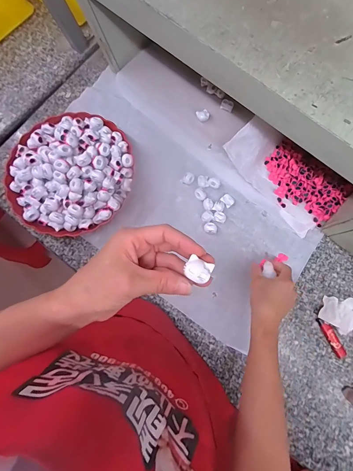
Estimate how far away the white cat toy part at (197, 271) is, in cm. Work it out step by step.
Opposite edges: (184, 264), (210, 277)
Actual size ≈ 2.7 cm
Apparent size = √((210 − 184)² + (277 − 264)²) = 29 px
Focal length ≈ 280 px
Depth = focal length × actual size / apparent size = 280 × 2.7 / 29 = 26.1 cm
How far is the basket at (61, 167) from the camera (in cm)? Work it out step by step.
Opposite edges: (4, 177), (133, 176)
Actual size ≈ 24.8 cm
Apparent size = √((133 − 4)² + (177 − 176)²) = 129 px
Depth = focal length × actual size / apparent size = 280 × 24.8 / 129 = 53.8 cm
